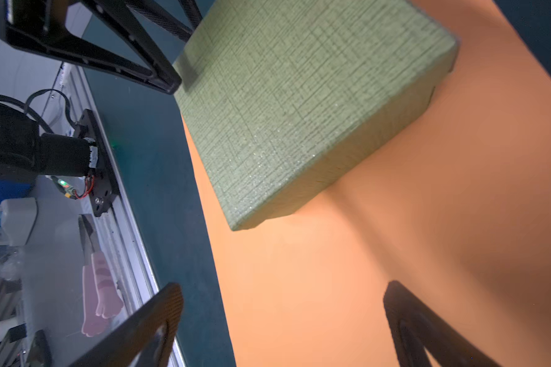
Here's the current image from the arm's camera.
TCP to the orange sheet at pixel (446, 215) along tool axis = 0.049 metres
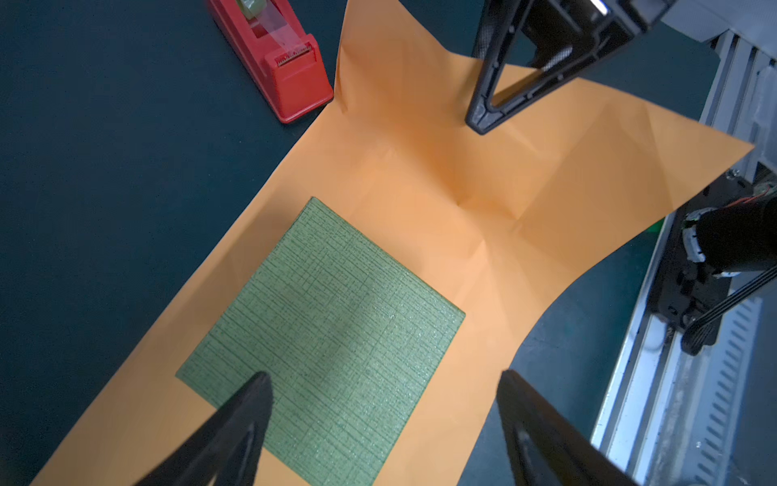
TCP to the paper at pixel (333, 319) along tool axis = 0.070 metres
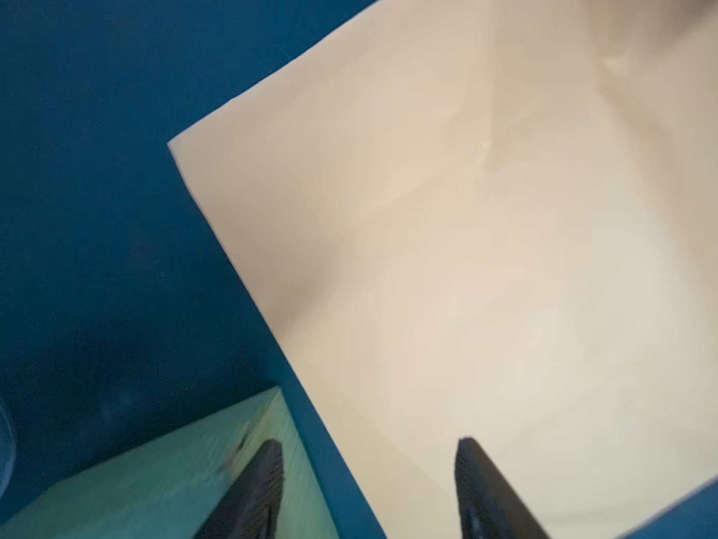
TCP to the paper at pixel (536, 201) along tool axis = 0.105 metres
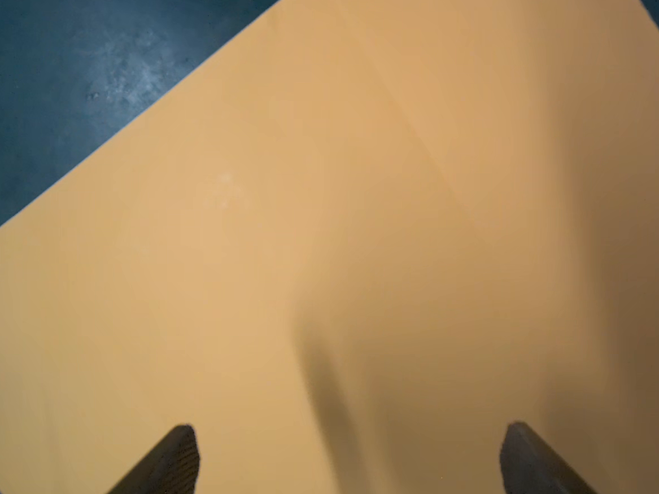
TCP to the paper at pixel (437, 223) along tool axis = 0.063 metres
